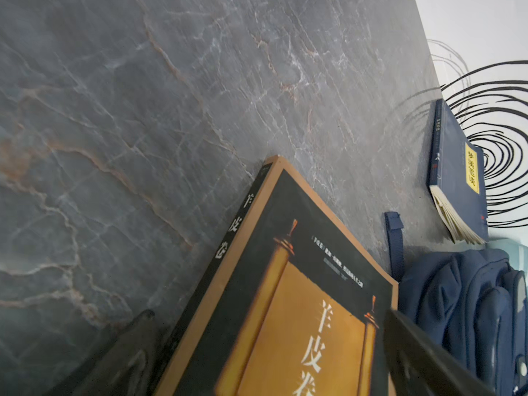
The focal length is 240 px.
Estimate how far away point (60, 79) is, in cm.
8.9
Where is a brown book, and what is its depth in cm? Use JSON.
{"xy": [279, 327], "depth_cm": 12.0}
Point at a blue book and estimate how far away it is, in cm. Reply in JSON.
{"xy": [456, 169], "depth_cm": 37.0}
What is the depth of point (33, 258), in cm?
7.9
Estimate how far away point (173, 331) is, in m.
0.100
